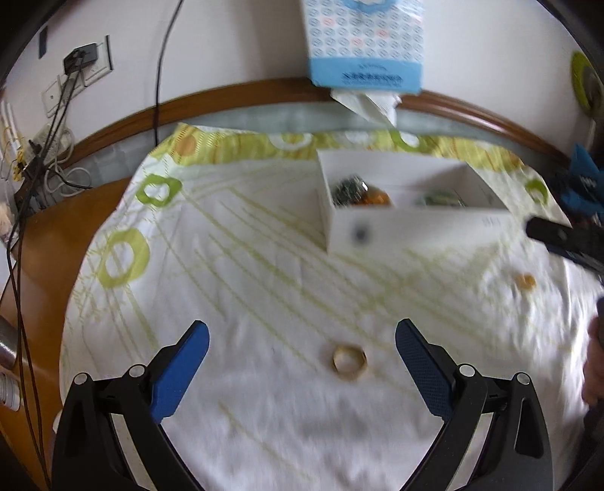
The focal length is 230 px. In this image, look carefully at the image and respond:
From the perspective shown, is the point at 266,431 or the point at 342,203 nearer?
the point at 266,431

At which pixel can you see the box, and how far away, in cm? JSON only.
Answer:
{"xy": [415, 227], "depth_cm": 16.3}

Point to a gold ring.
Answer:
(350, 362)

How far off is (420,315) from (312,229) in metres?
0.112

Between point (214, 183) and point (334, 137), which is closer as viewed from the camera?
point (214, 183)

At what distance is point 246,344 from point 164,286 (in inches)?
3.45

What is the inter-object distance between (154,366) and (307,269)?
12.6 centimetres

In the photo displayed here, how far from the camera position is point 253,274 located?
0.172m

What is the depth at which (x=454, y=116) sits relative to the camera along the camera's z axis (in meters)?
0.273

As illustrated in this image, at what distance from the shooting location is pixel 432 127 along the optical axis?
12.73 inches

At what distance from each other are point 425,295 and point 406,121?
318 mm

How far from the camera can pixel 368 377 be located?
0.399ft

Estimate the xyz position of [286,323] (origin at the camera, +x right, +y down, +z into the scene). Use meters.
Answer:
(-0.011, 0.044, 0.147)

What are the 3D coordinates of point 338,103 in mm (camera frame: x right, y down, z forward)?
(54, -236, 301)

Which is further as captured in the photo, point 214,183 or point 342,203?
point 214,183

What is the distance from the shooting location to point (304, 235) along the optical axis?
0.195m

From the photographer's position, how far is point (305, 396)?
115 millimetres

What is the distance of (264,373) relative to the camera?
12.5 cm

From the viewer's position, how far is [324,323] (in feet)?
0.482
